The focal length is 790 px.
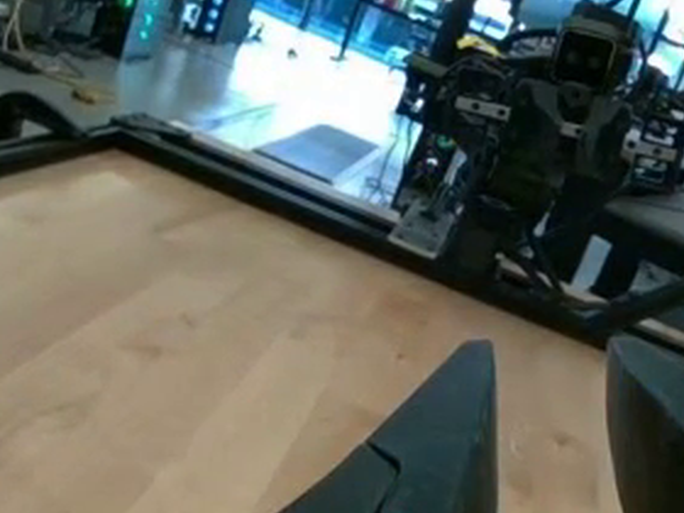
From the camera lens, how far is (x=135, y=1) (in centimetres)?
482.4

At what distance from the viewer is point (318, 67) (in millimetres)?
5130

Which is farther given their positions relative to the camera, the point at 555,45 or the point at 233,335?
the point at 555,45

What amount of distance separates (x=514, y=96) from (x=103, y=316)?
1.037 feet

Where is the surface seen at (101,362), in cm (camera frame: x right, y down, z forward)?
(-12.9, 5.8, 46.2)

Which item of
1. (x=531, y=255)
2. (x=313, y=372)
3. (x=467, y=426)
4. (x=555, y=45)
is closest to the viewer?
(x=467, y=426)

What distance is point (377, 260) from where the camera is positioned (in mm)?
765

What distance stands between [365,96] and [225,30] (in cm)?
100.6

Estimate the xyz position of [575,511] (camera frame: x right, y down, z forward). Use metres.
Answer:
(0.142, 0.155, 0.470)

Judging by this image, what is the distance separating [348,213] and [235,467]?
1.471 ft

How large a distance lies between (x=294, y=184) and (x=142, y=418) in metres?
0.462

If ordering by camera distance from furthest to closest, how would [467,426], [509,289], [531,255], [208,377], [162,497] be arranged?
[531,255] → [509,289] → [208,377] → [162,497] → [467,426]

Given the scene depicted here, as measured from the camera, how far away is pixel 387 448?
7.4 cm

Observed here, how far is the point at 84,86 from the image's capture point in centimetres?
408.6

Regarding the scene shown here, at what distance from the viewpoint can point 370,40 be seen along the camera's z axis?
16.522ft

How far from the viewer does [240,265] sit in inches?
25.65

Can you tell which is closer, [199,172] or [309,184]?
[199,172]

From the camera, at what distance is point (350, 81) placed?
16.671ft

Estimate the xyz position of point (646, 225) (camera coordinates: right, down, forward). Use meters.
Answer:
(0.456, -0.045, 1.132)

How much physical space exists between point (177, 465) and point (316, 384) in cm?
13.0

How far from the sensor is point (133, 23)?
4856mm

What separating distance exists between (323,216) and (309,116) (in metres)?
4.265
